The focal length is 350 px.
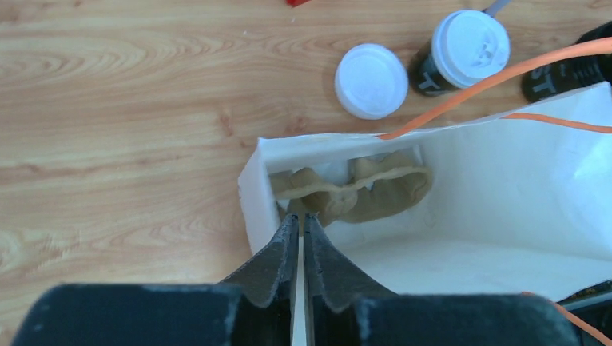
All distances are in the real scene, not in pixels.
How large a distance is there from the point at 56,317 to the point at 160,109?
40.7cm

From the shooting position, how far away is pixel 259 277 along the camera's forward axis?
0.081 meters

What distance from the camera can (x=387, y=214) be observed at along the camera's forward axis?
43.1 cm

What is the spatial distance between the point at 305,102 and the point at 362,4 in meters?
0.161

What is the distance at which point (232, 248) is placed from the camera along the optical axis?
40.8 cm

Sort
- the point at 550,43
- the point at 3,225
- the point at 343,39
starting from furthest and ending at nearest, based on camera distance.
the point at 550,43
the point at 343,39
the point at 3,225

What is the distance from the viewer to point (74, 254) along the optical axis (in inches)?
14.53

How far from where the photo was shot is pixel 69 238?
1.212ft

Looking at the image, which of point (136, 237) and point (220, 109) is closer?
point (136, 237)

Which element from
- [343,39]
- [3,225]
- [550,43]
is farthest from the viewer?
[550,43]

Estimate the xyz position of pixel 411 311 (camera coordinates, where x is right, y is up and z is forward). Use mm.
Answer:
(10, -13, 33)

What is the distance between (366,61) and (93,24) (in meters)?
0.323

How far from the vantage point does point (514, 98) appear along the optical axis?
1.690ft

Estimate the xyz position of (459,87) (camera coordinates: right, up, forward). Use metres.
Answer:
(0.175, 0.097, 0.395)

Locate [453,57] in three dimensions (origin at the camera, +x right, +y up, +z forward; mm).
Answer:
(160, 125, 376)

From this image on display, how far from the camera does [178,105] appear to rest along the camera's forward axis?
0.406 meters

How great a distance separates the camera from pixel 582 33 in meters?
0.555

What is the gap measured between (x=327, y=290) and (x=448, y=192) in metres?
0.328

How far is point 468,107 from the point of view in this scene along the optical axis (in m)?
0.496

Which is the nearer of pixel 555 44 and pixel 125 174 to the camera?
pixel 125 174

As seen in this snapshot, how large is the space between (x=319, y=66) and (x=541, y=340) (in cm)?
44.5

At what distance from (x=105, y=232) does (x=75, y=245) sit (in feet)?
0.107

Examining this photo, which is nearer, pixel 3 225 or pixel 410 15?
pixel 3 225
